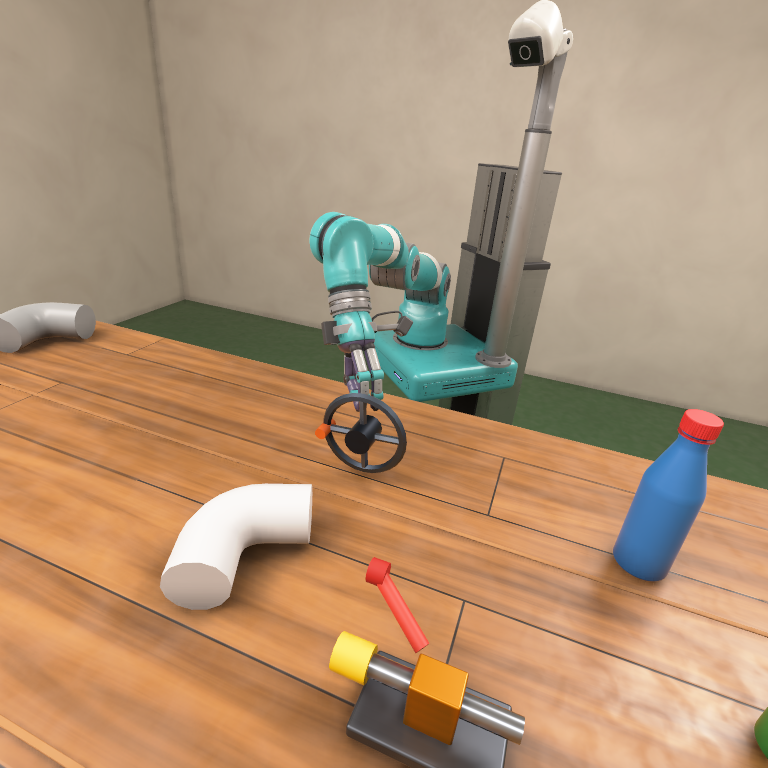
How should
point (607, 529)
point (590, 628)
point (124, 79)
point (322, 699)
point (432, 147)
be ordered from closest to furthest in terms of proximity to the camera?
1. point (322, 699)
2. point (590, 628)
3. point (607, 529)
4. point (432, 147)
5. point (124, 79)

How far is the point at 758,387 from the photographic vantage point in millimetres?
2397

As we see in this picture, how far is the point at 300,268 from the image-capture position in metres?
3.080

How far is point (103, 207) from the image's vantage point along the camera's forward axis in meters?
2.763

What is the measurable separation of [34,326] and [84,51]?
7.844ft

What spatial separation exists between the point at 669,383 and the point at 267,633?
267.7 cm

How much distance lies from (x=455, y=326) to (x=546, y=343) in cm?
149.8

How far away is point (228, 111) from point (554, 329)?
231.1 centimetres

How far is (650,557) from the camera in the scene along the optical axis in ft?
1.700

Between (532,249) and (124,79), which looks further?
(124,79)

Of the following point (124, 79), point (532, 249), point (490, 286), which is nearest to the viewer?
point (532, 249)

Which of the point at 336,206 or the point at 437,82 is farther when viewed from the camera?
the point at 336,206

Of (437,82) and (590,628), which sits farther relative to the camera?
(437,82)

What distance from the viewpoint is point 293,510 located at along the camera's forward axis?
513mm

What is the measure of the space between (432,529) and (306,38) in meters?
2.821

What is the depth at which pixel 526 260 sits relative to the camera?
115.4 cm

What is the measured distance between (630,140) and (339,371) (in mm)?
1805

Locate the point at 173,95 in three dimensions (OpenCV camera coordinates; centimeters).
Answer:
(-129.8, -177.8, 291.2)

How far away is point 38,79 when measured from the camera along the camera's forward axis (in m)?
2.294

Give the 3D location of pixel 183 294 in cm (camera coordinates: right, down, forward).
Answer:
(-149.4, -66.7, 352.0)

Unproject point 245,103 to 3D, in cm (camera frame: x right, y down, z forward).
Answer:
(-81.1, -164.3, 276.7)

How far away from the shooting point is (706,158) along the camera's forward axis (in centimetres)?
210.5

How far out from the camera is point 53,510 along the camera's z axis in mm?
564
